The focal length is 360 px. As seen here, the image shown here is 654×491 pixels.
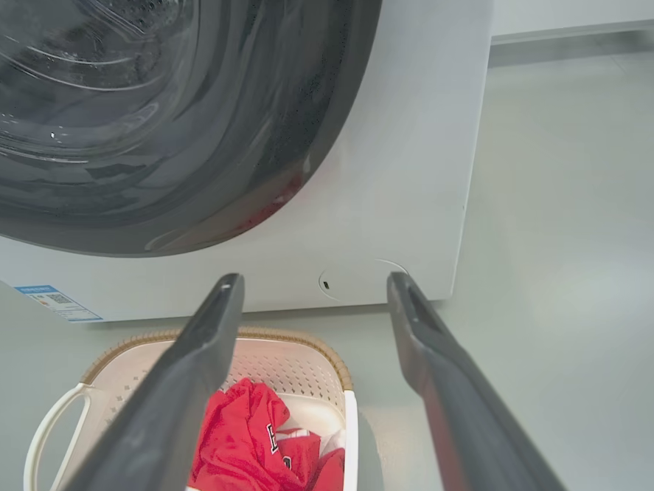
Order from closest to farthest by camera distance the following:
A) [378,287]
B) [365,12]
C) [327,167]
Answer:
[365,12], [327,167], [378,287]

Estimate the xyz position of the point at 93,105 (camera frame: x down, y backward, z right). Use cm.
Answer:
(-11.8, -31.4, -19.8)

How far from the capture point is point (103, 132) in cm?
31.5

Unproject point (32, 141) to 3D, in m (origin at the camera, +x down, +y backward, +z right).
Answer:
(-0.093, -0.327, -0.263)

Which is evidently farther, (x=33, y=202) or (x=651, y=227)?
(x=651, y=227)

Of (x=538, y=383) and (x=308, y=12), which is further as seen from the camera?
(x=538, y=383)

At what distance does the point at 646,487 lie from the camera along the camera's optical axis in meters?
0.334

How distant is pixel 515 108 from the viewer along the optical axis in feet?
2.644

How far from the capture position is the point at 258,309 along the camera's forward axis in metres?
0.519

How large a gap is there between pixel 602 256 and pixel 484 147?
0.309 meters

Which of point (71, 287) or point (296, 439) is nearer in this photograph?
point (296, 439)

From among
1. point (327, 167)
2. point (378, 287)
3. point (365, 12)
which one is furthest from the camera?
point (378, 287)

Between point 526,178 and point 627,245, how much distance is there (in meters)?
0.199

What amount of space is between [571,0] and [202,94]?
850mm

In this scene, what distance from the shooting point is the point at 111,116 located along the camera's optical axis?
12.22 inches

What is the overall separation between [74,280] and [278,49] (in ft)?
1.397

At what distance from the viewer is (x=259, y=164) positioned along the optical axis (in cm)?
28.7

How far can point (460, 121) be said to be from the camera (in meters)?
0.294

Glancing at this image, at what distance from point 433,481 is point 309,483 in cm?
14.7

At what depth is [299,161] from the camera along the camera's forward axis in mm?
284

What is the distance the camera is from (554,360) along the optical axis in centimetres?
44.1

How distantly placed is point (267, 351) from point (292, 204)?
159 mm

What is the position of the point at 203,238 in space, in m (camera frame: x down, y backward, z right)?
(-0.007, -0.344, -0.116)
